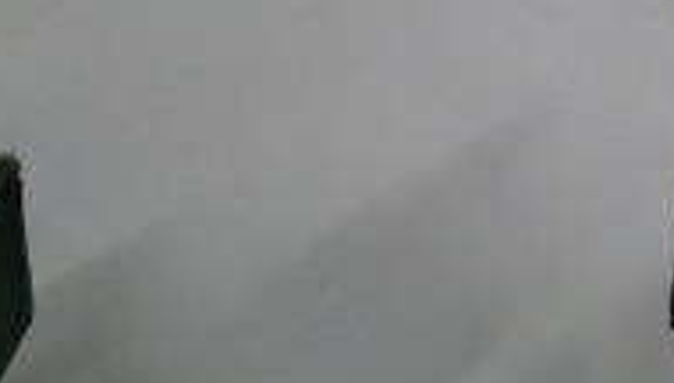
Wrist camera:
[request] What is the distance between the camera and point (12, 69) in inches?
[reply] 5.0
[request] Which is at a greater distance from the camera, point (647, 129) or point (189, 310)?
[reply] point (647, 129)
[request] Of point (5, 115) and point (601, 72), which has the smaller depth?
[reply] point (5, 115)
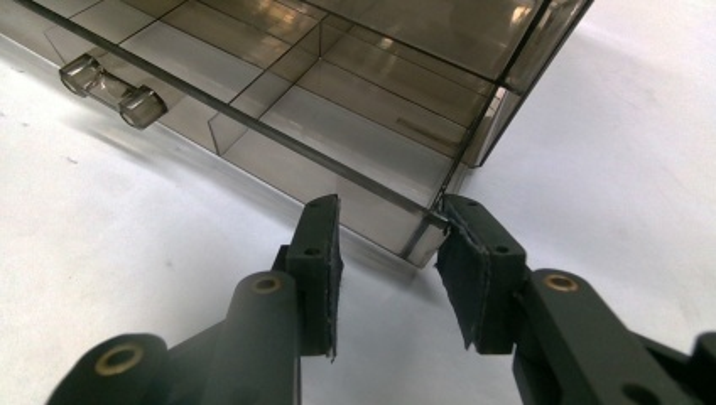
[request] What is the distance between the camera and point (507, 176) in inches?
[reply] 5.6
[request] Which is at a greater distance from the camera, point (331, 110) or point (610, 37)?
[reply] point (610, 37)
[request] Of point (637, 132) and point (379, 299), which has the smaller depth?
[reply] point (379, 299)
